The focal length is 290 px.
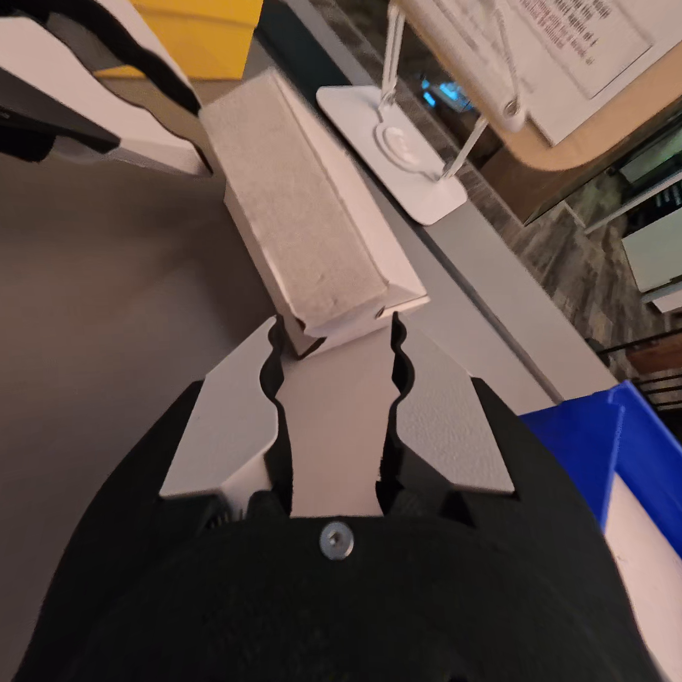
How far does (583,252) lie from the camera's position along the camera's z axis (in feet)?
9.092

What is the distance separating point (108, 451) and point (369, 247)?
175 millimetres

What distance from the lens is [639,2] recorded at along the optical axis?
0.202 meters

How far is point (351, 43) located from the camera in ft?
7.226

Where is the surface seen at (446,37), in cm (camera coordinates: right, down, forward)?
(8.8, -25.5, 24.0)

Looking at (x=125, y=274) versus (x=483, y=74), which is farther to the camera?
(x=483, y=74)

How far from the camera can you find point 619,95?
0.223 metres

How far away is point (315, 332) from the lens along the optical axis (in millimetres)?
154

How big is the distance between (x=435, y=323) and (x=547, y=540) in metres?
0.270

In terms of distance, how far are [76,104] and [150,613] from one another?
17.0 cm

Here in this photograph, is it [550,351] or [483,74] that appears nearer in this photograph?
[483,74]

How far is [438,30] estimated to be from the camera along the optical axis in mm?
242

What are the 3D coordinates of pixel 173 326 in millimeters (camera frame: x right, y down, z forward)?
(-111, -10, 189)

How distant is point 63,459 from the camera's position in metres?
0.144

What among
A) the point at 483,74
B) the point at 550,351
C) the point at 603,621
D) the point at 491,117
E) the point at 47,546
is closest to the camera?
the point at 603,621

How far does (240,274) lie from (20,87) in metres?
0.135

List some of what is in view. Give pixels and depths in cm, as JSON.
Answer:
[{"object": "printed sheet", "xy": [575, 41], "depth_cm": 22.0}, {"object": "blue bin", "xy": [627, 461], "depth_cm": 26.1}, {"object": "box", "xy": [295, 206], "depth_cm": 15.4}]

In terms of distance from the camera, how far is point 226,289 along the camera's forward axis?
0.708 feet
